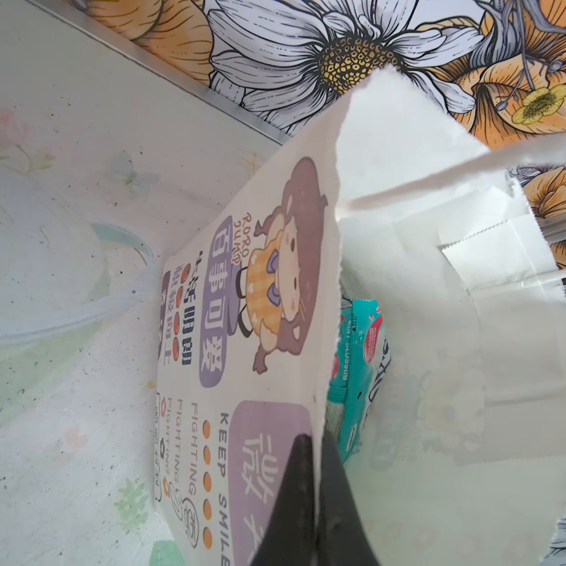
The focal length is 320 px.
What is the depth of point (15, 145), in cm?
26.2
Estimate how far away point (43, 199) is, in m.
0.265
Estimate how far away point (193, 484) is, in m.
0.180
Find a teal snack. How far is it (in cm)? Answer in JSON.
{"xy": [365, 345], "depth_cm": 22.2}
